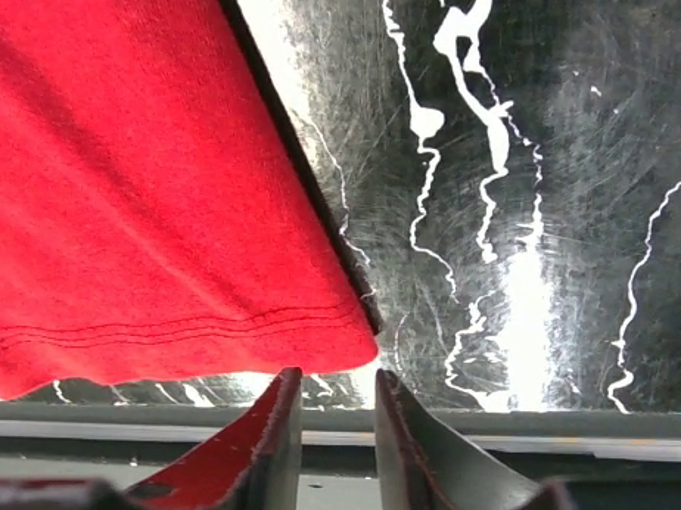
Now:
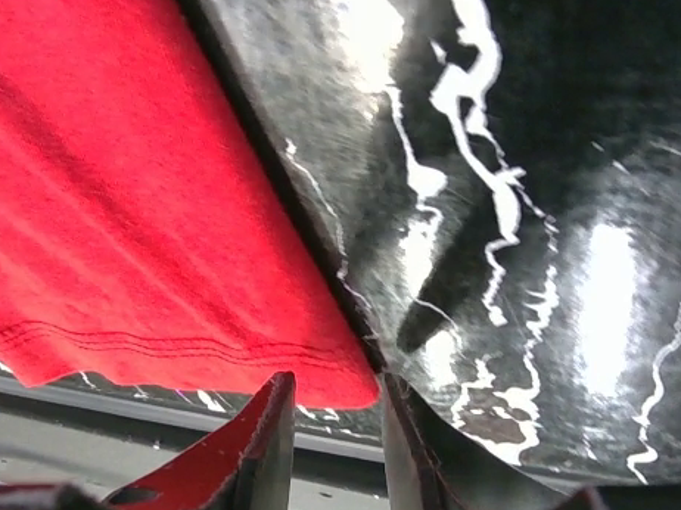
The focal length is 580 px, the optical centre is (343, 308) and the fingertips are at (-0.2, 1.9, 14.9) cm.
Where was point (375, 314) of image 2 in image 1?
[374, 269]
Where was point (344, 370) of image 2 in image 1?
[347, 327]
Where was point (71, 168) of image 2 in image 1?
[78, 141]
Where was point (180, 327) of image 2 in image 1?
[178, 307]
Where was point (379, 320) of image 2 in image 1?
[378, 275]
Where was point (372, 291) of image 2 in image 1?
[372, 243]
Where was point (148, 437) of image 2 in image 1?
[122, 455]
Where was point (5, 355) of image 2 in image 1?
out of view
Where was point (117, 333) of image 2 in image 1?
[108, 325]
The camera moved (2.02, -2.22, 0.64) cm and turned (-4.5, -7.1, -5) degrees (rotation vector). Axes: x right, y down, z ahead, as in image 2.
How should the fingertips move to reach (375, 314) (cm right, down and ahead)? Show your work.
Match in image 1: (374, 269)
Lens distortion: small
With the camera's turn undone = (374, 269) rotated by (4.5, 7.1, 5) degrees = (453, 228)
Disparity in y = 228 - 314 = -86 px
Pixels from centre = 228 - 308 = -80 px
Depth = (focal length * move down - pixels from centre * move ahead) / disparity = (580 * (-2.22) - (-80) * 0.64) / (-86) = (-1287.6 - (-51.2)) / (-86) = -1236.4 / (-86) = 14.4 cm
Right of the camera = (x - centre x) * depth / focal length = (375 - 343) * 14.4 / 580 = 0.8 cm
Down from the camera = (y - centre y) * depth / focal length = (314 - 308) * 14.4 / 580 = 0.1 cm
Offset = (right, down, depth) - fingertips = (0.8, 0.1, 14.4) - (-0.2, 1.9, 14.9) = (1.0, -1.8, -0.5) cm
Between the fingers? maybe
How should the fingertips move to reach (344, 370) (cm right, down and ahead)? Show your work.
Match in image 1: (347, 327)
Lens distortion: small
With the camera's turn undone = (347, 327) rotated by (4.5, 7.1, 5) degrees = (420, 285)
Disparity in y = 285 - 370 = -85 px
Pixels from centre = 285 - 308 = -23 px
Depth = (focal length * move down - pixels from centre * move ahead) / disparity = (580 * (-2.22) - (-23) * 0.64) / (-85) = (-1287.6 - (-14.72)) / (-85) = -1272.88 / (-85) = 15.0 cm
Right of the camera = (x - centre x) * depth / focal length = (344 - 343) * 15.0 / 580 = 0.0 cm
Down from the camera = (y - centre y) * depth / focal length = (370 - 308) * 15.0 / 580 = 1.6 cm
Offset = (right, down, depth) - fingertips = (0.0, 1.6, 15.0) - (-0.2, 1.9, 14.9) = (0.2, -0.3, 0.1) cm
Between the fingers? yes
